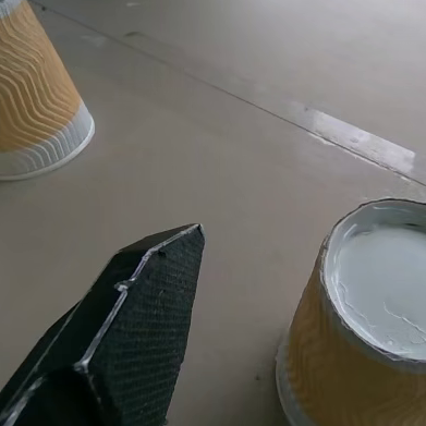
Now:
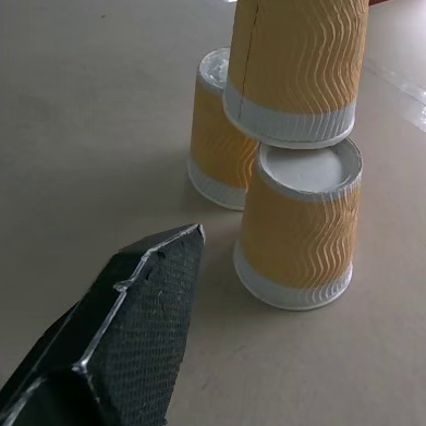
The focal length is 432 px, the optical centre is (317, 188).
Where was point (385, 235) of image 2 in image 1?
hidden
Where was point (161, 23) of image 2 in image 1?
out of view
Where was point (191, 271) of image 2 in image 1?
on the gripper
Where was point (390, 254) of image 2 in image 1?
hidden
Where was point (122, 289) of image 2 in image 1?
on the gripper
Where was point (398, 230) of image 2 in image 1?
hidden
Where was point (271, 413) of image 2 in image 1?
out of view
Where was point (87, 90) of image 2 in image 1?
out of view
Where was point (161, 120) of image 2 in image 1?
out of view
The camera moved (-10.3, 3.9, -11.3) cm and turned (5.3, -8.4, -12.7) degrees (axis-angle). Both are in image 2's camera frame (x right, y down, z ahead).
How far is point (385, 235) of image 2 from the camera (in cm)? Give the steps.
Same point in image 1: hidden, so can't triangulate
Depth: about 28.3 cm
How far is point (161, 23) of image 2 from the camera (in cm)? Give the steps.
Same point in image 1: out of view, so can't triangulate
Depth: about 45.1 cm
